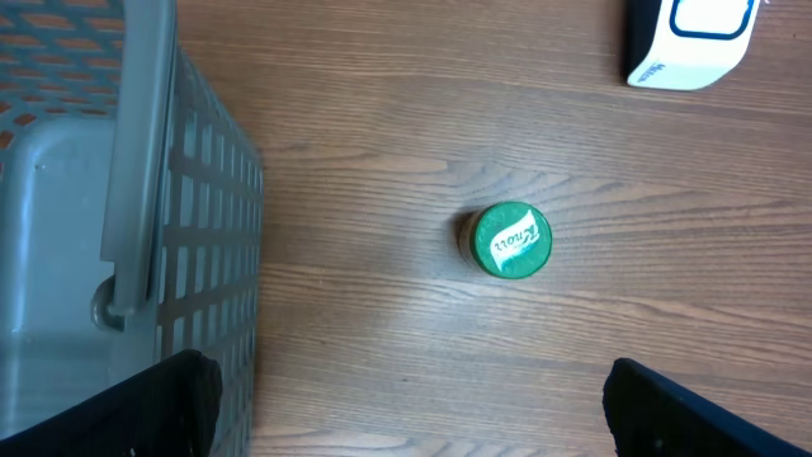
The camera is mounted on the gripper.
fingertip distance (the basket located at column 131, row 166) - 12.6 centimetres.
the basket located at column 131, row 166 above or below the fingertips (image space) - Above.
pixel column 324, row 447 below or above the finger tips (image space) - Below.
